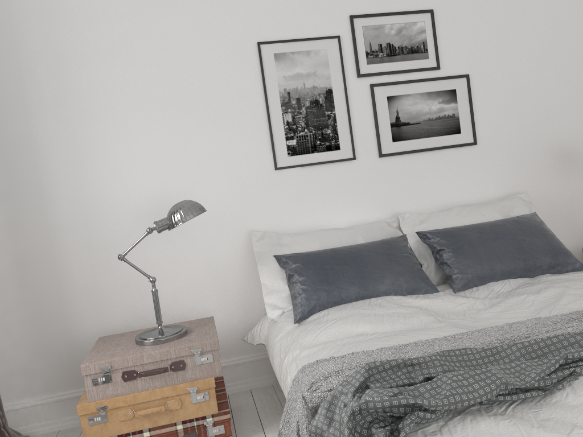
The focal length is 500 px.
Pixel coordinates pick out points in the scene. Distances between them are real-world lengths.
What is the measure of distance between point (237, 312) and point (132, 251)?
751 millimetres

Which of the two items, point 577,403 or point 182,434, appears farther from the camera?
point 182,434

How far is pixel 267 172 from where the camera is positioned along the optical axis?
127 inches

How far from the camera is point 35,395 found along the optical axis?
118 inches

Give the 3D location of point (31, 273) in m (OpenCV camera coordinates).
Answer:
(-1.53, 0.33, 2.97)

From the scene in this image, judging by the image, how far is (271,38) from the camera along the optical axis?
3.21 metres

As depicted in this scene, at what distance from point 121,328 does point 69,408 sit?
55 centimetres

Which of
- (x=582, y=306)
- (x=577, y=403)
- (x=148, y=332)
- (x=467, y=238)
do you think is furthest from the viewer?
(x=467, y=238)

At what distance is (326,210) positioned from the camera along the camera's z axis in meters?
3.31

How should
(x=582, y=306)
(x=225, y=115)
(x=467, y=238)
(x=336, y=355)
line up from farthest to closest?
(x=225, y=115) → (x=467, y=238) → (x=582, y=306) → (x=336, y=355)

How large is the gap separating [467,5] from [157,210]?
2.50m

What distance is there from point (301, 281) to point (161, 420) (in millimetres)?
968

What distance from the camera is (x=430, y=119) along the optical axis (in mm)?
3428

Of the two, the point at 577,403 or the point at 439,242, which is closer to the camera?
the point at 577,403

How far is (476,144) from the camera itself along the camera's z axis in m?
3.50

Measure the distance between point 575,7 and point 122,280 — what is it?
144 inches

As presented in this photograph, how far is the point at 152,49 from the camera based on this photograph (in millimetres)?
3064

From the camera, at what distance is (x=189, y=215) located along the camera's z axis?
8.37 ft

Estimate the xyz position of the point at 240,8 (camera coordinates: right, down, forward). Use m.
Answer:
(-0.32, -1.31, 3.16)

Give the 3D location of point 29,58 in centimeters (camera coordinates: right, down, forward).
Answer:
(-152, -93, 293)

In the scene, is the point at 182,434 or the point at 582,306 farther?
the point at 182,434

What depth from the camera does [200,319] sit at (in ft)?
9.66

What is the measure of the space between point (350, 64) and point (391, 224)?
1087 mm
